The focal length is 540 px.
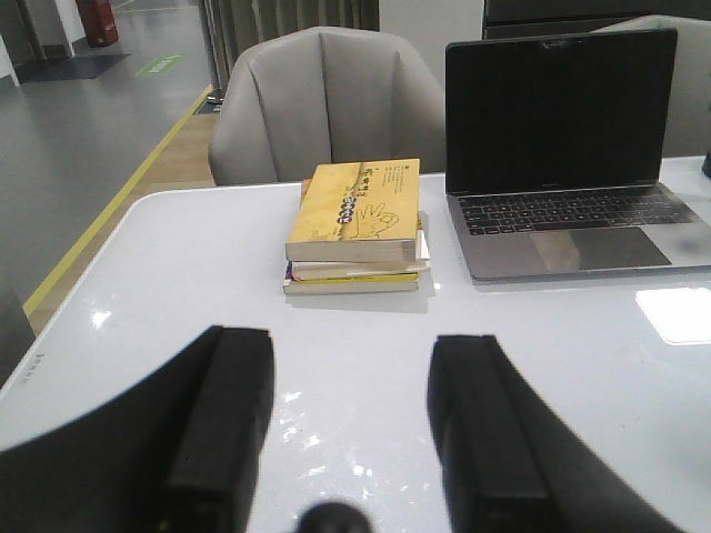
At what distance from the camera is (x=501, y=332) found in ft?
1.788

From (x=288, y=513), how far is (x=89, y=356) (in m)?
0.282

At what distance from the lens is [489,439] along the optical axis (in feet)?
0.266

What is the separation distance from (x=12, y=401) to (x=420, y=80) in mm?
836

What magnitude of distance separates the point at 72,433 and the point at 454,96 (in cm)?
71.4

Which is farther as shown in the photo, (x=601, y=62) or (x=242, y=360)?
(x=601, y=62)

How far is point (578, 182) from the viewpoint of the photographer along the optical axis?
77.8 centimetres

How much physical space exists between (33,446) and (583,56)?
2.544ft

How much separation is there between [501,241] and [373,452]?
0.332m

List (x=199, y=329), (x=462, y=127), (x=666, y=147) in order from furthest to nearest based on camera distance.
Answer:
(x=666, y=147)
(x=462, y=127)
(x=199, y=329)

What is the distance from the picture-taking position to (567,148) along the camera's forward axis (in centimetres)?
76.0

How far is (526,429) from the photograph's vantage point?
0.083 metres

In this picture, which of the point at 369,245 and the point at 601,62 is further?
the point at 601,62

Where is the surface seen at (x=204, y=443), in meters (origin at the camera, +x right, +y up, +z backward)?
(-0.022, -0.030, -0.081)

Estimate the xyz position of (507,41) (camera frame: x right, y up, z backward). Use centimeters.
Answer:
(19.4, 25.9, -70.8)

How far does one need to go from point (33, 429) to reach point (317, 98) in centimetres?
80.4

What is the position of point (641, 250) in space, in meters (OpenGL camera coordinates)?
(0.329, -0.010, -0.634)

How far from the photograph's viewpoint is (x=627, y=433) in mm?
436

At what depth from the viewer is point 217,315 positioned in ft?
1.961

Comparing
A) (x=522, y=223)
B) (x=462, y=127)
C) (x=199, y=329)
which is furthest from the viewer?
(x=462, y=127)

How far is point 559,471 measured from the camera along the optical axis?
74 millimetres

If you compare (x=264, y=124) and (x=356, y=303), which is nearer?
(x=356, y=303)

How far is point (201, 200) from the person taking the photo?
83.8 cm
